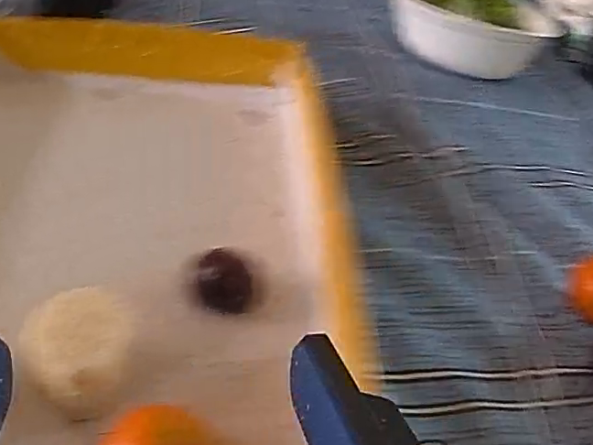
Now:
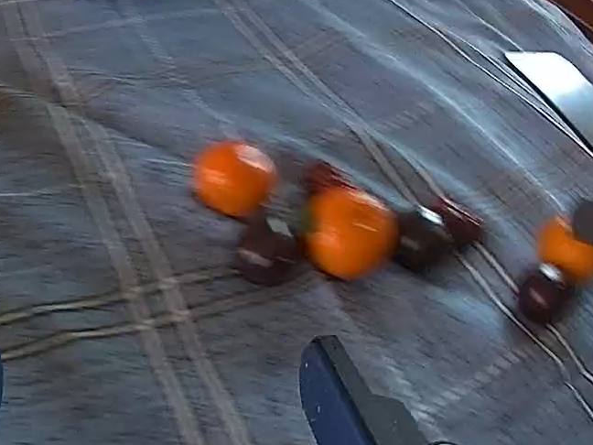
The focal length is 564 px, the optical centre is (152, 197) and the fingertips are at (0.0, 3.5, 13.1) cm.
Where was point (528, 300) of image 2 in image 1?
out of view
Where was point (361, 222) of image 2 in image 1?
out of view
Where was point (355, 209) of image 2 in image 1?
out of view
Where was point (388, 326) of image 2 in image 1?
out of view
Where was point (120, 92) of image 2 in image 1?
[496, 177]
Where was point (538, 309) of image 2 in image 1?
out of view
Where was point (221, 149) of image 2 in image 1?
[592, 260]
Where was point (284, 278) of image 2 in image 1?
out of view
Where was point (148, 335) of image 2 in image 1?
[538, 415]
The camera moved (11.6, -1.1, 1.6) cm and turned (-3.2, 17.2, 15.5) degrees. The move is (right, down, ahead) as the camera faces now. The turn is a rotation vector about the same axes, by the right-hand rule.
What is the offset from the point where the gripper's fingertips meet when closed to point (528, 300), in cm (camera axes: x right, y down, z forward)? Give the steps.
In image 1: out of view, so can't triangulate
Depth ≈ 20.1 cm
Right of the camera ≈ 16.2 cm
Down from the camera ≈ 4.4 cm
From the fingertips = (right, down, depth) - fingertips = (16.2, 4.4, 20.1) - (0.0, 3.5, 13.1) = (16.2, 0.9, 7.0) cm
Between the fingers? no
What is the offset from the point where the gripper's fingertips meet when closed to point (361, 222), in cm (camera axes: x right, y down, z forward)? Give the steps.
In image 1: out of view, so can't triangulate
Depth ≈ 21.3 cm
Right of the camera ≈ 8.3 cm
Down from the camera ≈ 1.0 cm
From the fingertips = (right, down, depth) - fingertips = (8.3, 1.0, 21.3) - (0.0, 3.5, 13.1) = (8.3, -2.5, 8.2) cm
Between the fingers? no
